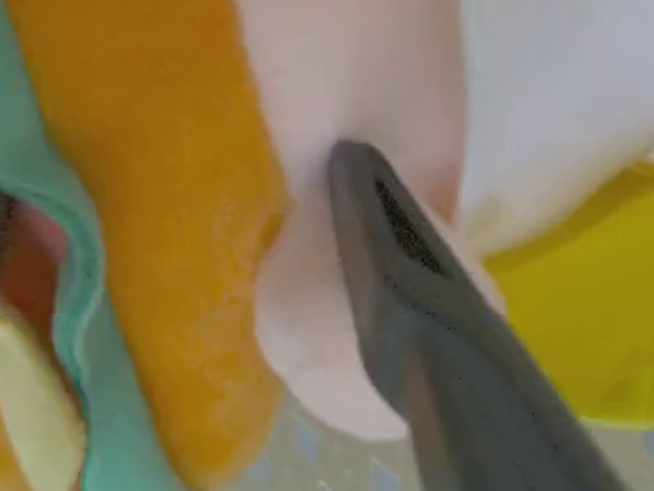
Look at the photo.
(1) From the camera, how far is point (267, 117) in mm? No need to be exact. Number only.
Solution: 103
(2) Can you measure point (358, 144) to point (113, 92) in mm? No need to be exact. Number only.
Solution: 33
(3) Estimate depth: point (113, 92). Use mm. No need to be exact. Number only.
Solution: 93
